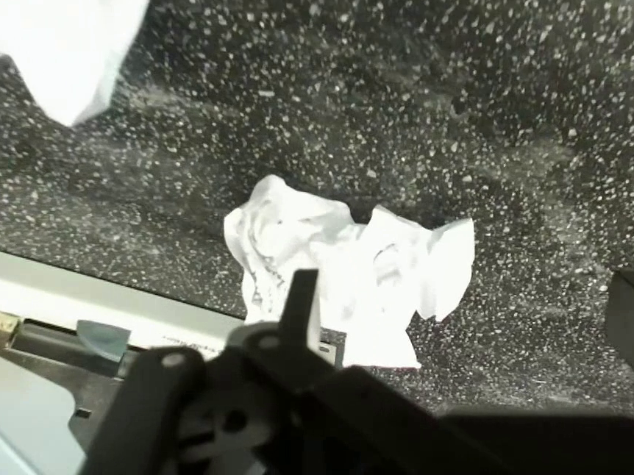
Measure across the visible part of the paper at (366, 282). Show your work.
True size ≈ 12.9 cm
Endpoints: (231, 252), (458, 303)
Size in pixels = sqrt((458 - 231)^2 + (303 - 252)^2) = 233 px
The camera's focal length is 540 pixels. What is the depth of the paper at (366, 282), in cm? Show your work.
Distance from the camera = focal length * true size / size in pixels = 540 * 12.9 / 233 = 29.9 cm
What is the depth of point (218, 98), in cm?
23.9
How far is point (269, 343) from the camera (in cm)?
11.4
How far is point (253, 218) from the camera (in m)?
0.267
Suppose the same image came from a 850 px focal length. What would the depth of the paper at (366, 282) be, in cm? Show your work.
Distance from the camera = focal length * true size / size in pixels = 850 * 12.9 / 233 = 47.1 cm
